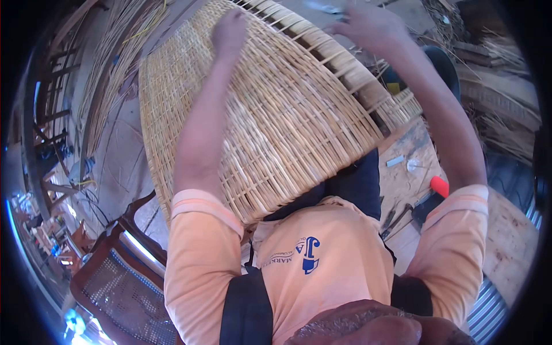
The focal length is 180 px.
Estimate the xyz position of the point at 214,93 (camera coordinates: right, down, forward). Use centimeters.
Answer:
(-10.6, -13.0, 26.9)

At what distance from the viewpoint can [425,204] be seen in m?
0.563

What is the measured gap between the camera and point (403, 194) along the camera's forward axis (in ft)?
1.798

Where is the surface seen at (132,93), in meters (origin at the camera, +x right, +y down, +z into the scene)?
(-0.835, -0.438, 0.687)

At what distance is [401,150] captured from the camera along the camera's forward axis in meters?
0.488

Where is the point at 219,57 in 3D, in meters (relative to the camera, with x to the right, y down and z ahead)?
(-0.104, -0.203, 0.261)

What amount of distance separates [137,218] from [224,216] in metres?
1.422

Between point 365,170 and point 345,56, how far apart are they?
0.922 ft

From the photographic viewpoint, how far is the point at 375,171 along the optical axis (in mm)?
424

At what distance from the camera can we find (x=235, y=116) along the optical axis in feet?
1.157

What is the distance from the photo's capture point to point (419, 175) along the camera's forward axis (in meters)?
0.512

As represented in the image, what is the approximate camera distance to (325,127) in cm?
29.7

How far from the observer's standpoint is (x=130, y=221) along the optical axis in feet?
1.900

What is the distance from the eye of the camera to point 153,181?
1.214ft

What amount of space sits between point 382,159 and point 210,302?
23.16 inches

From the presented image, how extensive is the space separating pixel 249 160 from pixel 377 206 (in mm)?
361

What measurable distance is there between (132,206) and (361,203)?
950 mm
